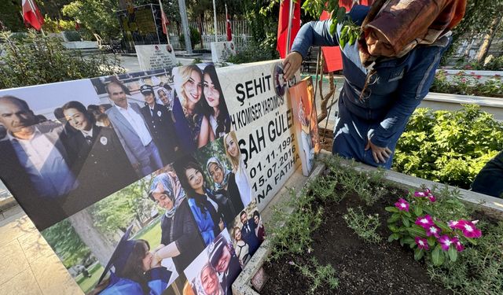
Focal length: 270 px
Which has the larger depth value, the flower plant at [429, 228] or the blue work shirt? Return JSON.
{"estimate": "blue work shirt"}
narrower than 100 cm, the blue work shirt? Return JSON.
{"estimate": true}
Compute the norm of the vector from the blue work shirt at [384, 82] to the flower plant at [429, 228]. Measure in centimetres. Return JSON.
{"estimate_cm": 55.9}
